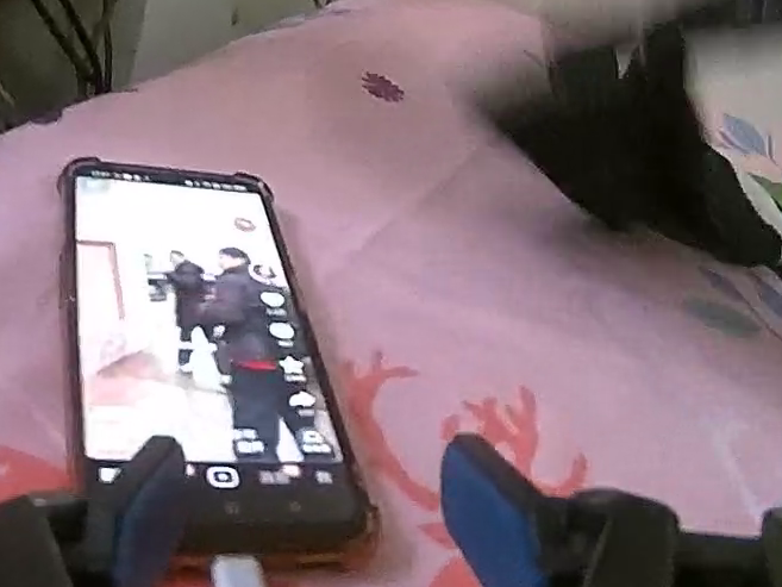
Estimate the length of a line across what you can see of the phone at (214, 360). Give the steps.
Physical size ≈ 7.4 cm
Endpoints: (71, 368), (320, 355)
Size in pixels = √((320 - 71)² + (368 - 355)²) = 249 px
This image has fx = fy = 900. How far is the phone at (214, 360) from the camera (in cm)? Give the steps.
Distance = focal length · physical size / size in pixels = 900 · 7.4 / 249 = 26.7 cm
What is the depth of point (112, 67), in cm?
67.2
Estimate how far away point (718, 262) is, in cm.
41.0
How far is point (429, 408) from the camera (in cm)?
27.2
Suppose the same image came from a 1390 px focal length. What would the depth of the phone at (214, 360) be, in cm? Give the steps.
Distance = focal length · physical size / size in pixels = 1390 · 7.4 / 249 = 41.3 cm
